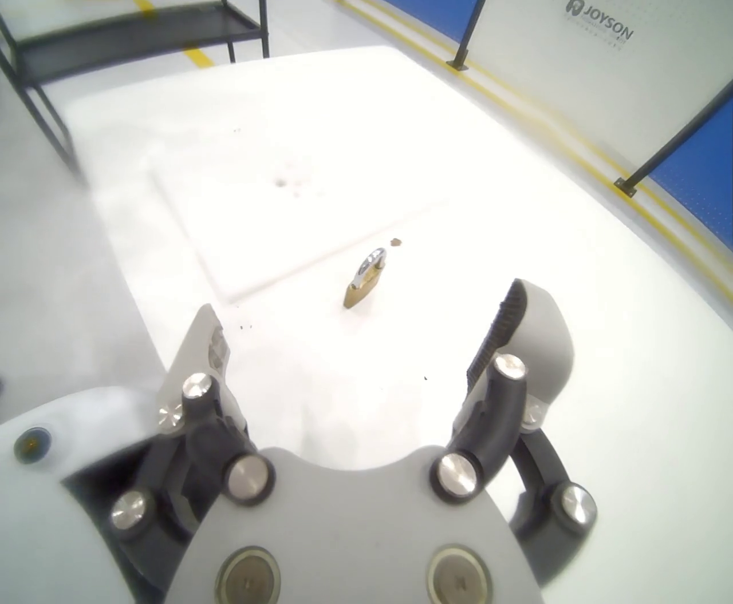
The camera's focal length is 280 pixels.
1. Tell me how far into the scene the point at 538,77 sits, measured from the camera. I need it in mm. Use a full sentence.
The point at 538,77 sits 1713 millimeters from the camera.
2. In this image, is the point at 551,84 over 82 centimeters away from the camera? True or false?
True
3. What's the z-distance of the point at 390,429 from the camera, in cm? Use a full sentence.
Along the camera's viewing axis, the point at 390,429 is 22 centimeters out.
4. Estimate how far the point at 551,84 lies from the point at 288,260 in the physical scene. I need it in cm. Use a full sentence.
distance from the point at 288,260 to the point at 551,84 is roughly 231 centimeters
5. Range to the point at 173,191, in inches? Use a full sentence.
The point at 173,191 sits 11 inches from the camera.
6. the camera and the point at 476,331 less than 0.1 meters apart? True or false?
False
